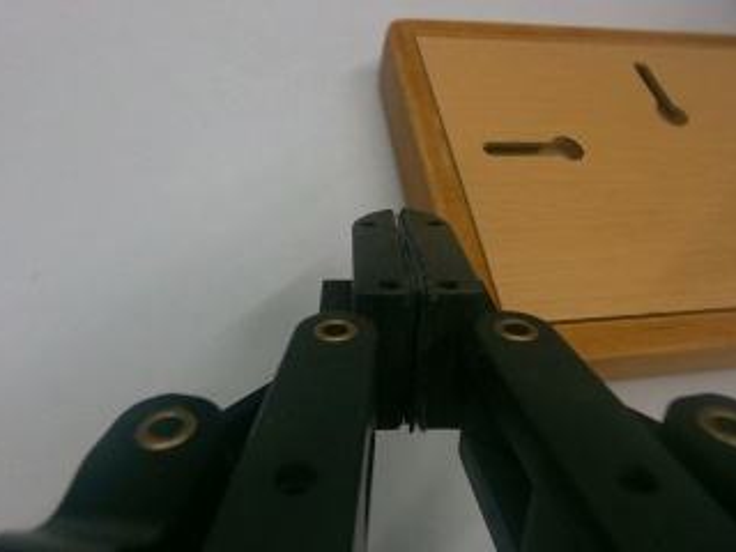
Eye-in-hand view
Estimate the real-world distance between pixel (681, 334) and pixel (127, 116). Measure in centimeters.
=> 16.7 cm
farther from camera: pixel (681, 334) or pixel (488, 488)?
=> Pixel (681, 334)
Checking: how far is pixel (56, 424) from my camera right now? Measure in centimeters.
=> 10.5 cm
Camera-to-pixel (707, 219) range? Measure in centimeters.
=> 13.7 cm
